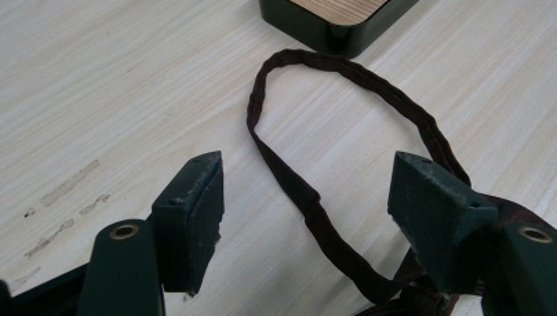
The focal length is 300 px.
Prompt: how far past the spot at pixel <299, 160> is the spot at pixel <79, 90>, depth-wise
No need to be exact.
Response: 40 mm

Prompt: What's the z-distance of the spot at pixel <33, 120> from the camera? No need to be exact.
Response: 211 mm

Prompt: Camera distance of the spot at pixel <501, 167>? No need to be exact.
Response: 170 mm

